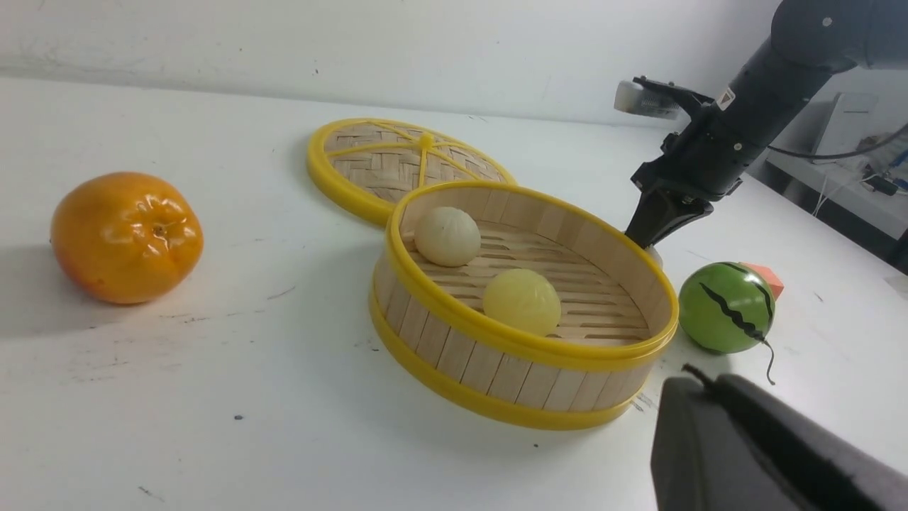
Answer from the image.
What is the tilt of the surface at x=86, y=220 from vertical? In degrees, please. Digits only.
38

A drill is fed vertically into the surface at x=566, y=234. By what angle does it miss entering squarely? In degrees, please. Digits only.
78

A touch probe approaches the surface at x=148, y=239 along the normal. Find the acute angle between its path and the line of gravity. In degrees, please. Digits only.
49

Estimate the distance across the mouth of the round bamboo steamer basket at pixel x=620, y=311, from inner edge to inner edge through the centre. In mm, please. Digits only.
204

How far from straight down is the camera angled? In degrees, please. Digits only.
60

